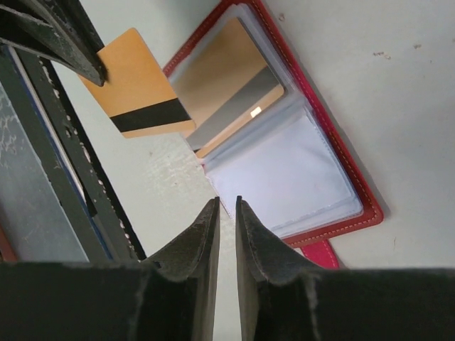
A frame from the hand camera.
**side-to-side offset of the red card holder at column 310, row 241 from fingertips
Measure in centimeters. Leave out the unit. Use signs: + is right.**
+5.4

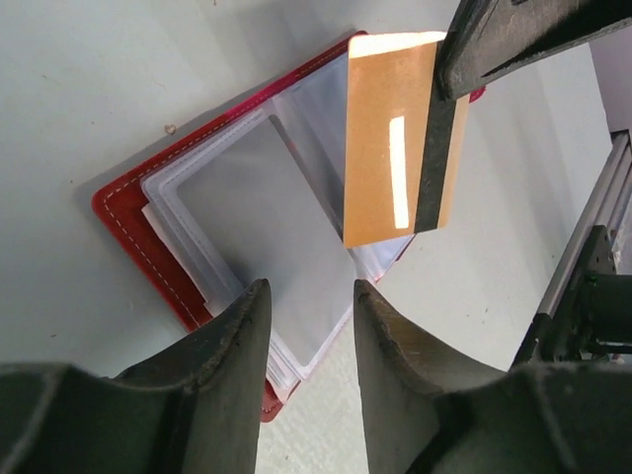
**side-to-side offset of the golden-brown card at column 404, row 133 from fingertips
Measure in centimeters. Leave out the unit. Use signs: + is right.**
+3.6

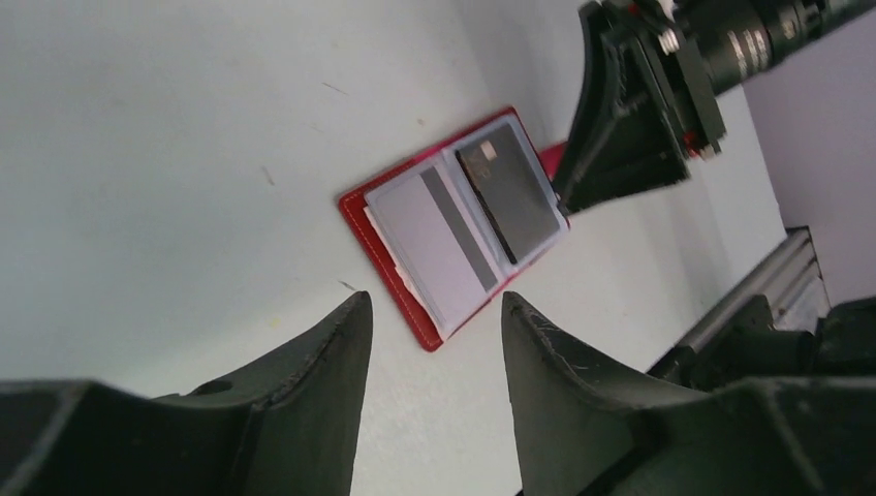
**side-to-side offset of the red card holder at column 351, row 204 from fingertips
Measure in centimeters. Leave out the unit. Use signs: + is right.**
-4.8

